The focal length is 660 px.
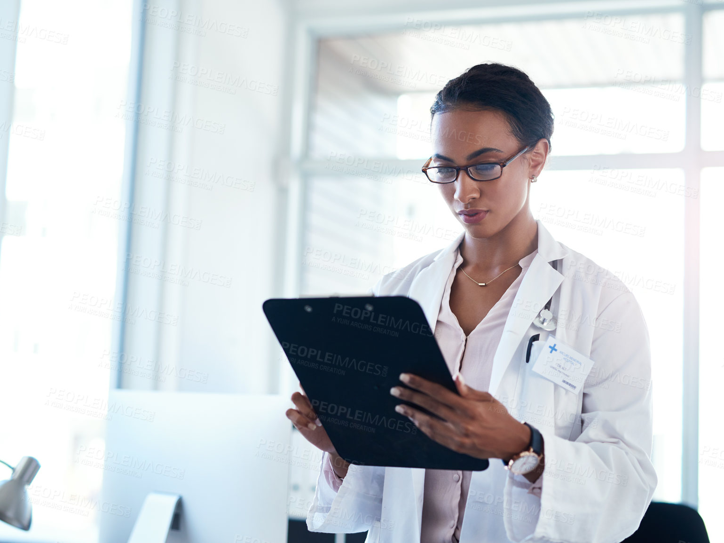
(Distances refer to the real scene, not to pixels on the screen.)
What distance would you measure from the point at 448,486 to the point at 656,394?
247cm

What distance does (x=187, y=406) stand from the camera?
59.4 inches

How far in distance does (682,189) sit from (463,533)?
285cm

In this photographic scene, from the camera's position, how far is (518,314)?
56.8 inches

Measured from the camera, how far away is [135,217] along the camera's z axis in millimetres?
3078

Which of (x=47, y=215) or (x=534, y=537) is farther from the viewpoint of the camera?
(x=47, y=215)

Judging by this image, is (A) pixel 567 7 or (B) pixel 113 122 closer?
(B) pixel 113 122

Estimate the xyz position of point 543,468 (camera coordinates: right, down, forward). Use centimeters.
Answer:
(33, 36, 121)

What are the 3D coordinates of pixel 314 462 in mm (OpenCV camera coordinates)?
(-262, 1048, 3612)

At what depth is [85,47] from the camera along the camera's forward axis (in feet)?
9.28

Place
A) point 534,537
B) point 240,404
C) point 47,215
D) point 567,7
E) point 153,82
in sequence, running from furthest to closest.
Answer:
point 567,7 → point 153,82 → point 47,215 → point 240,404 → point 534,537

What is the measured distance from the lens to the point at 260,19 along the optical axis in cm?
379

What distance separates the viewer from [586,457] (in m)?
1.22

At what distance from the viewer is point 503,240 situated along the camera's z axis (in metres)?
1.62

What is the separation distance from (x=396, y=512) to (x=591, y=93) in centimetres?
303

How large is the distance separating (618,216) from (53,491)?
3031mm

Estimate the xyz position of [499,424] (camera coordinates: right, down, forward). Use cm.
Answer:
(23, 26, 111)

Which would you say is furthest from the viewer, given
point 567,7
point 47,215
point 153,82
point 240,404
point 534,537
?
point 567,7

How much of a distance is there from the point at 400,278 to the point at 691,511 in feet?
3.53

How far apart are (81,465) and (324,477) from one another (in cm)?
157

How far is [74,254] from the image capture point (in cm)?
276

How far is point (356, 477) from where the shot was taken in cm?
153

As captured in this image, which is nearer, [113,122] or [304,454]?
[113,122]
